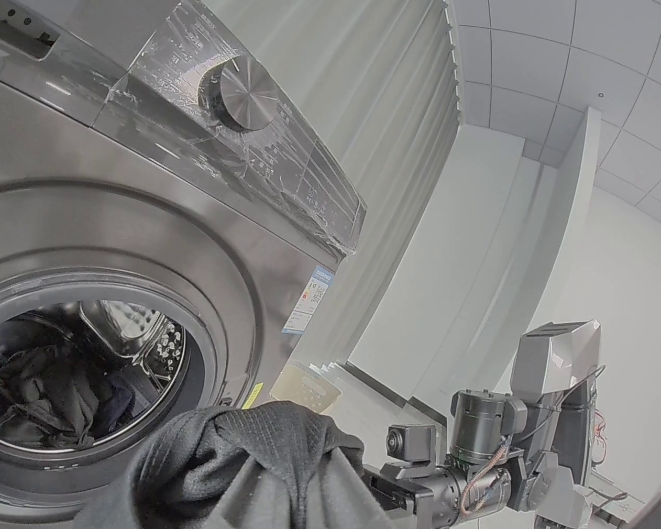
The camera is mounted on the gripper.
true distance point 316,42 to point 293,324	38.9 inches
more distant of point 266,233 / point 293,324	point 293,324
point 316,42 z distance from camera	32.5 inches
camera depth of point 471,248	95.7 inches
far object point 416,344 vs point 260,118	point 416,344
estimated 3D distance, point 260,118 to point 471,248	103.0 inches
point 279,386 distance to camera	41.2 inches
